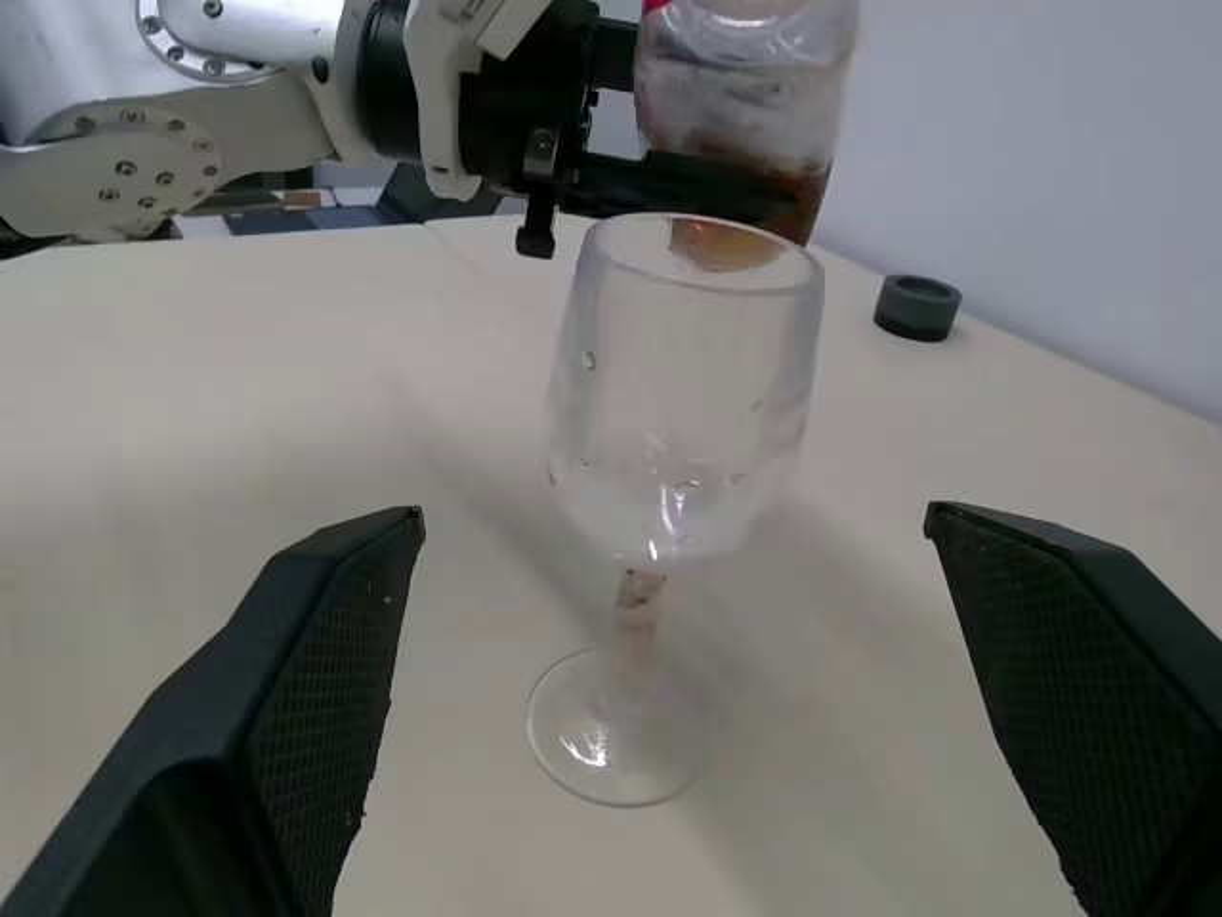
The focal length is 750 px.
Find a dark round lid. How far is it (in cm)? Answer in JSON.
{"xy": [919, 302], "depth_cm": 60.3}
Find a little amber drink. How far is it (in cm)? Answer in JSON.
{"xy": [804, 199], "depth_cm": 24.3}
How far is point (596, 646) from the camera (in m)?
0.300
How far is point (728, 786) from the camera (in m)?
0.254
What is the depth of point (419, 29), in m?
0.213
